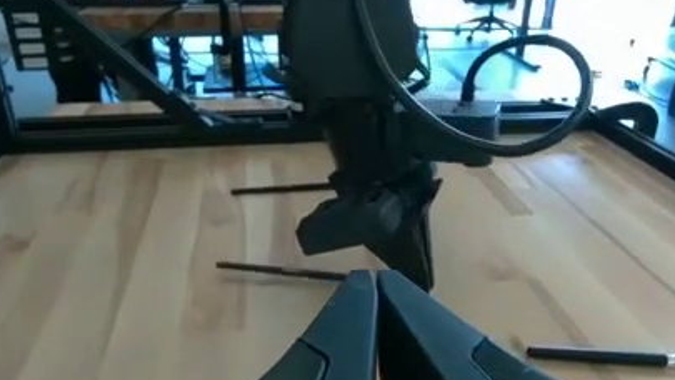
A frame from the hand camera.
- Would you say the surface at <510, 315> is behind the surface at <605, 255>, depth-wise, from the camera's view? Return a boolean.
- false
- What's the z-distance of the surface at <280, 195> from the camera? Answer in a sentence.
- That's 52.8 centimetres.
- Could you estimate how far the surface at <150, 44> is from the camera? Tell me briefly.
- About 160.7 centimetres from the camera.
